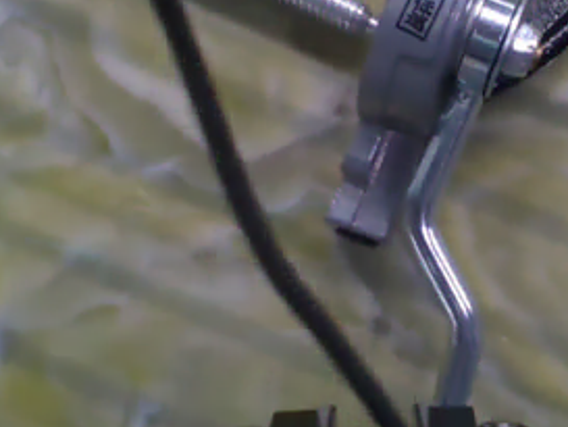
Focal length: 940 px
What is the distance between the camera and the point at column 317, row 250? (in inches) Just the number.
13.8

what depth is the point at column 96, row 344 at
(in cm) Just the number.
36.2

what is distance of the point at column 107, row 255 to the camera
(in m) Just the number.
0.361

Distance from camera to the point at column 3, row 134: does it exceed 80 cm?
no

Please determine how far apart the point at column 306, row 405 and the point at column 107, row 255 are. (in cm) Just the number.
9.3

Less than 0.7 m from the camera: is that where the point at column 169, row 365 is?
yes

